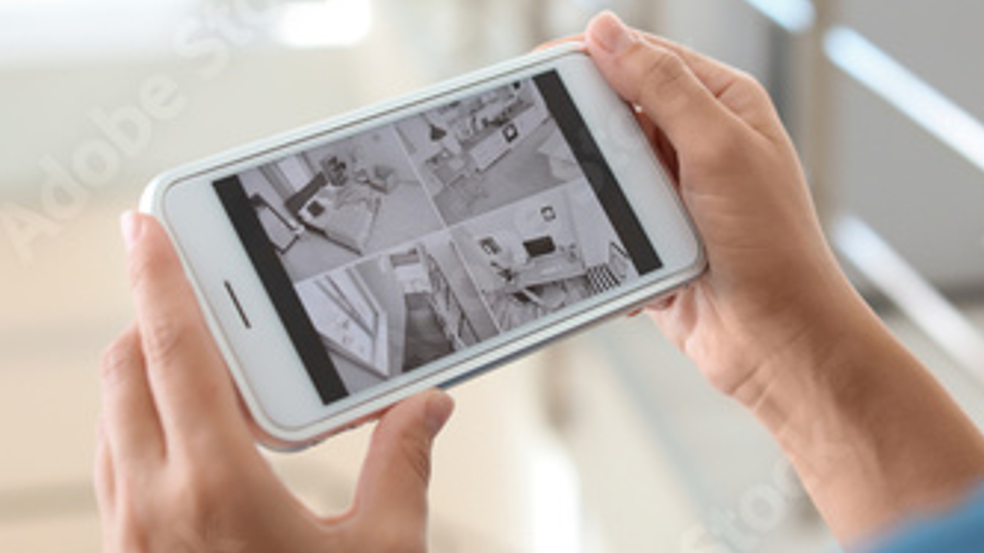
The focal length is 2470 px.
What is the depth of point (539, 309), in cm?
68.7
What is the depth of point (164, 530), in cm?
56.9
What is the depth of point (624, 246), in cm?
70.0
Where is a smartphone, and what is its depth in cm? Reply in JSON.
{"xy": [426, 241], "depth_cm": 69.1}
